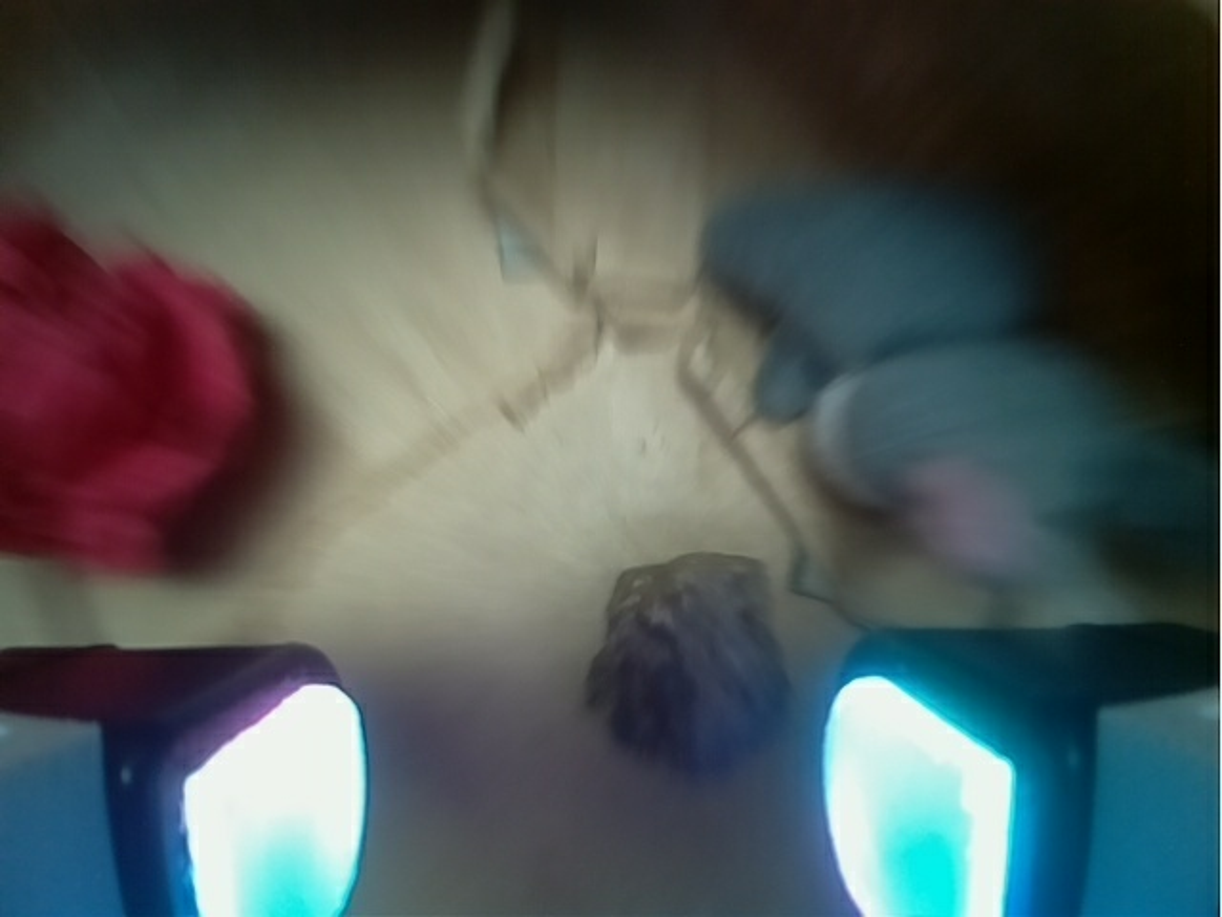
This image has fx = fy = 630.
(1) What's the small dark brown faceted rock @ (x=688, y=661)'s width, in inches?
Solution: Something like 1.3 inches.
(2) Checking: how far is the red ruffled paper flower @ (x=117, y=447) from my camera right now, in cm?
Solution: 8.4 centimeters or so.
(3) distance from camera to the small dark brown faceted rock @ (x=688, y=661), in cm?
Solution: 10.4 centimeters.
